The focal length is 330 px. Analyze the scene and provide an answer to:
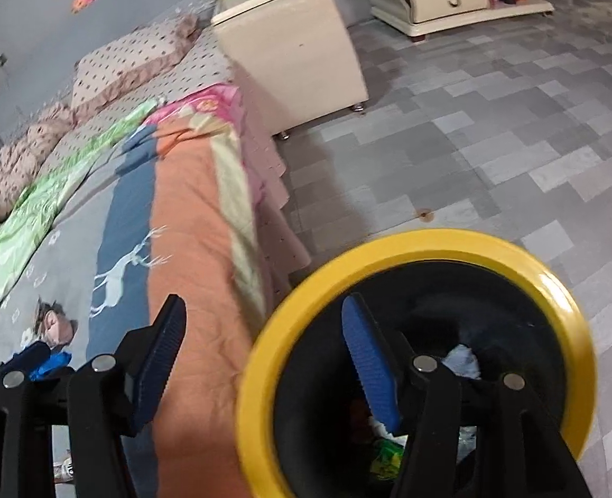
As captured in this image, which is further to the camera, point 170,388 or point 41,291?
point 41,291

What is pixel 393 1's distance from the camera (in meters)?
1.448

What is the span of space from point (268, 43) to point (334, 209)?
64.7 cm

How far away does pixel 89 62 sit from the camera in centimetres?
130.7

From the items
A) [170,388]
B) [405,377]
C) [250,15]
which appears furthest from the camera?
[250,15]

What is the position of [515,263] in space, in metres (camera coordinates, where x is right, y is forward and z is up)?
(0.168, 0.221, -0.016)

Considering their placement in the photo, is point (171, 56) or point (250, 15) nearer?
point (250, 15)

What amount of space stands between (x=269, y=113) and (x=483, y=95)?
0.926 meters

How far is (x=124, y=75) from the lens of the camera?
125.7 centimetres

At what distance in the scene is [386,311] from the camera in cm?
29.9

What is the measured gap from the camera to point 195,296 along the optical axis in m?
0.348

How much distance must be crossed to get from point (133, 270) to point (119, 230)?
126 millimetres

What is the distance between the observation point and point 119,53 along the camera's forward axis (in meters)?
1.269

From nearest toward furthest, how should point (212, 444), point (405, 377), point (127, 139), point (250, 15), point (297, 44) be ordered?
point (405, 377) < point (212, 444) < point (127, 139) < point (250, 15) < point (297, 44)

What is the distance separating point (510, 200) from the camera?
2.735 ft

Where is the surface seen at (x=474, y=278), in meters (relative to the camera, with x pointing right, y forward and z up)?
(0.146, 0.254, -0.028)

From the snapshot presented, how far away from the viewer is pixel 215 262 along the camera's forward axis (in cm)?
37.4

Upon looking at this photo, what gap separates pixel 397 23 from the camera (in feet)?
5.117

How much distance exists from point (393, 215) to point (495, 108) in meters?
0.676

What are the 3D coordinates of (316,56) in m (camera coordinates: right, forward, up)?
(0.059, 1.065, 0.713)

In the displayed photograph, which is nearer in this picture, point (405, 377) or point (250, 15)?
point (405, 377)

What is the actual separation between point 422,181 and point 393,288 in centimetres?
80.0

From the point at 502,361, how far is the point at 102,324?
47.3 cm
